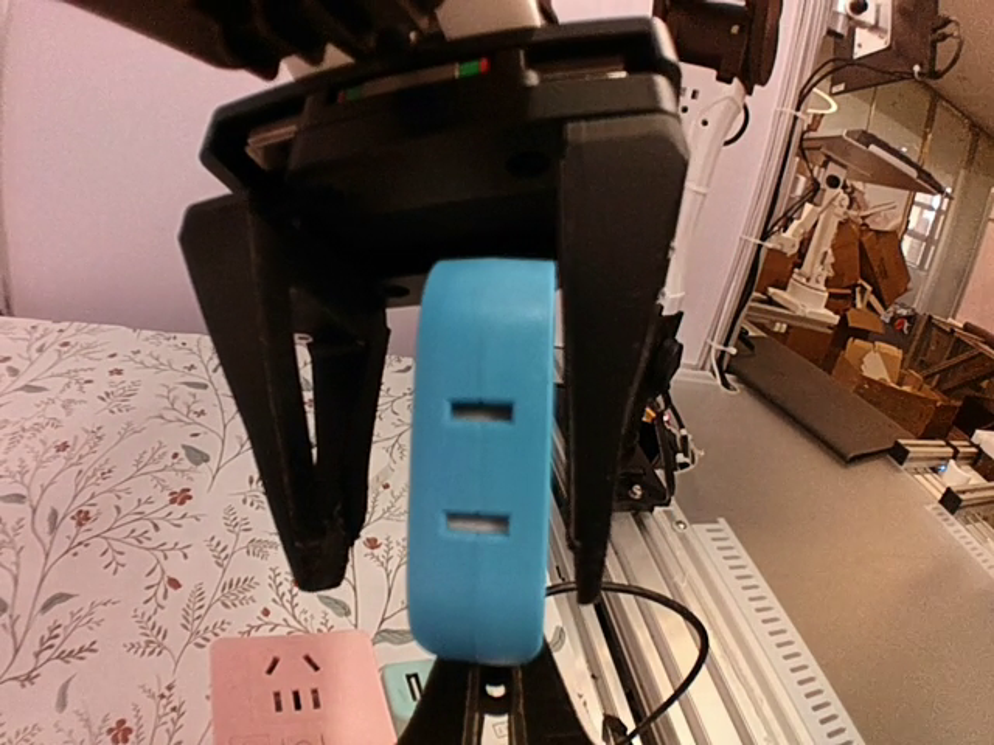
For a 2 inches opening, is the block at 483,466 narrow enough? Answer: yes
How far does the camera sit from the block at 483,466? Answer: ~0.059 meters
